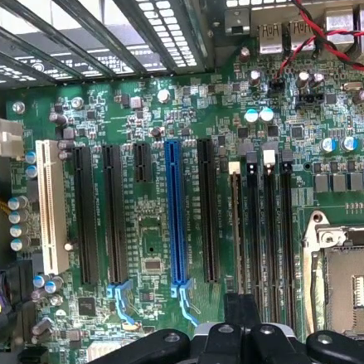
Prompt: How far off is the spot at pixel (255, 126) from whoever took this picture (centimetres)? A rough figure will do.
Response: ~20 cm

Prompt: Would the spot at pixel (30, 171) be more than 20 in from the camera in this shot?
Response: nope

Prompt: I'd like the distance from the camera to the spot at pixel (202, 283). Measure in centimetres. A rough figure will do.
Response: ~21 cm

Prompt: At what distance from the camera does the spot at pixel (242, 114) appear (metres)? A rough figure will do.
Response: ~0.20 m

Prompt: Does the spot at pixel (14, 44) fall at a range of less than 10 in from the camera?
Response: yep

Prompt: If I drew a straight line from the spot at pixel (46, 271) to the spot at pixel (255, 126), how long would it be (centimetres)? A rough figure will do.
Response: ~16 cm

